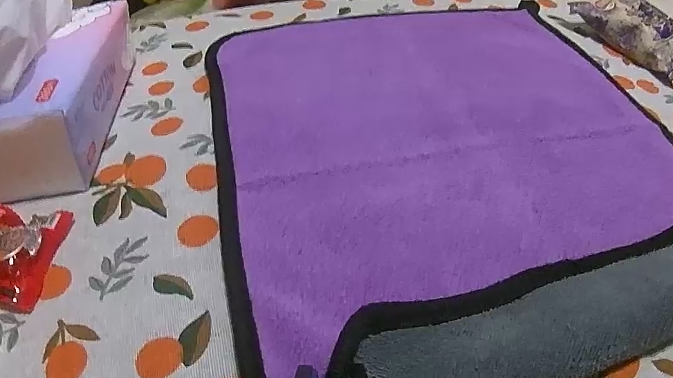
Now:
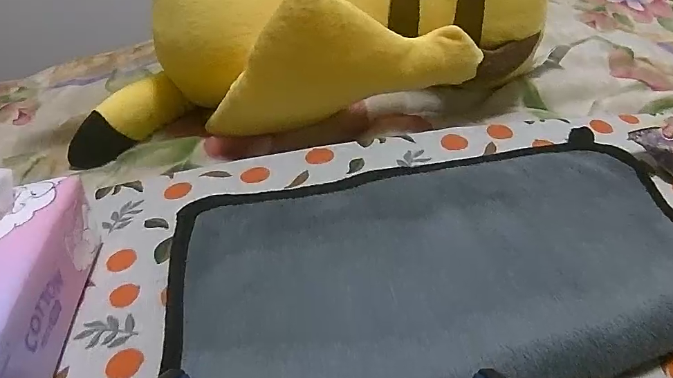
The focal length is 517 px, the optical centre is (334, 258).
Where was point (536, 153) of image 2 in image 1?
[490, 12]
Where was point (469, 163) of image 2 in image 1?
[436, 13]
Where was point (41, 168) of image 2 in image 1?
hidden
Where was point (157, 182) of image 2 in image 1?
[177, 21]
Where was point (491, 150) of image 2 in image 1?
[454, 7]
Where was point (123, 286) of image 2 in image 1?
[159, 83]
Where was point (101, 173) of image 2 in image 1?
hidden
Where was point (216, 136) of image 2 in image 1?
out of view
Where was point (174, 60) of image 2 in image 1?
out of view
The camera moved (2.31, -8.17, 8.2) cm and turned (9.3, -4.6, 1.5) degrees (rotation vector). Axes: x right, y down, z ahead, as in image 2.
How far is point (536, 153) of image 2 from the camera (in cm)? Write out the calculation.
In image 1: (490, 12)
Lens distortion: too large to triangulate
Depth ≈ 34.0 cm
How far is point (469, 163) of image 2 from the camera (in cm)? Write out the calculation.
In image 1: (436, 13)
Lens distortion: too large to triangulate
Depth ≈ 34.2 cm
